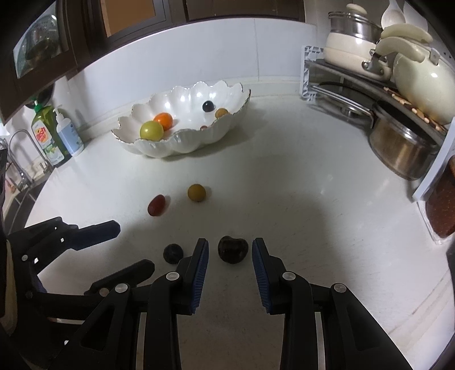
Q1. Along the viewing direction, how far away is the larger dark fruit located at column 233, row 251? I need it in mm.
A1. 156

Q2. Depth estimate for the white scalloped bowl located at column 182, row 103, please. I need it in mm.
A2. 397

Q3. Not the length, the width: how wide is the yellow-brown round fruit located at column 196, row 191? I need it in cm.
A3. 2.4

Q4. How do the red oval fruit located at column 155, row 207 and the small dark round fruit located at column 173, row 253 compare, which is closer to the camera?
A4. small dark round fruit

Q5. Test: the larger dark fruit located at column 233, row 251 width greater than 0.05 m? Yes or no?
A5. no

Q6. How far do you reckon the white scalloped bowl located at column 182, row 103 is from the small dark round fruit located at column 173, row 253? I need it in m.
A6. 0.381

